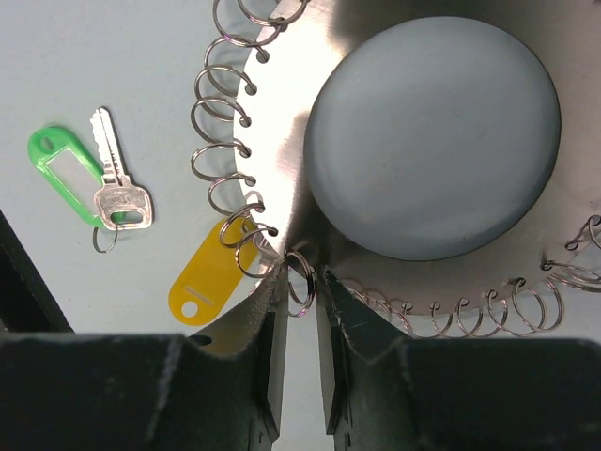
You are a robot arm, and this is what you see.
Which one is deeper in the image, the point at (138, 184) or the point at (199, 15)?
=> point at (138, 184)
Which one is deeper in the image, the point at (587, 104) or the point at (92, 150)?
=> point at (92, 150)
Which one is deeper in the image, the point at (245, 123) or the point at (21, 308)?
=> point at (21, 308)
Range to the point at (206, 113) (cm)?
=> 14.4
Now find how far the point at (245, 123) is from the point at (587, 104). Measure in cm.
=> 11.7
Distance from the point at (206, 113) to the point at (199, 15) (cm)?
=> 3.4
